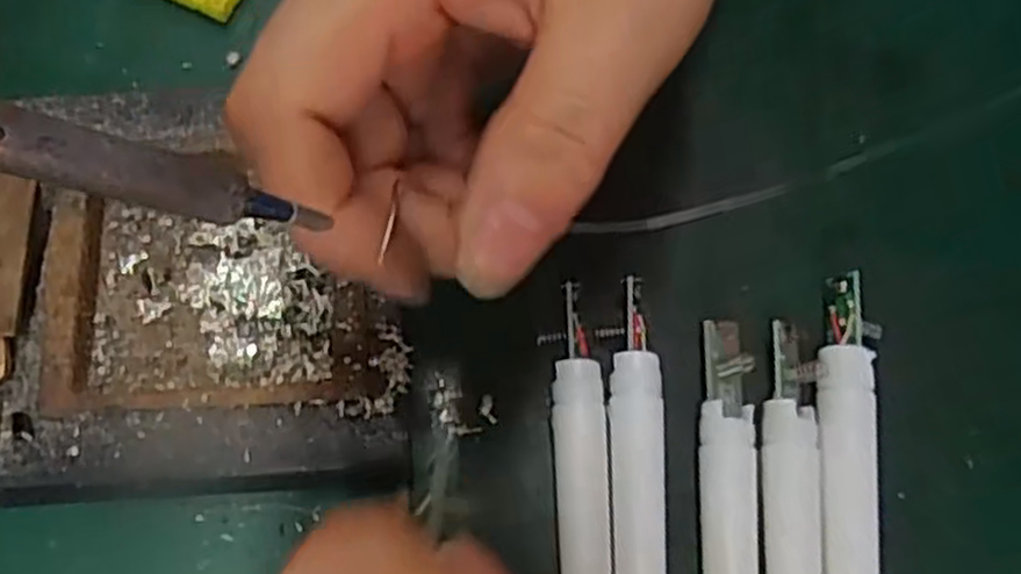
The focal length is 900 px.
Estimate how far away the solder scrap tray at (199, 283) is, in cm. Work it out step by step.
Endpoints: (37, 329), (398, 332)
Physical size: about 8.7 cm
Size in pixels = sqrt((398 - 37)^2 + (332 - 329)^2) = 361 px
Depth = focal length * physical size / size in pixels = 900 * 8.7 / 361 = 21.7 cm
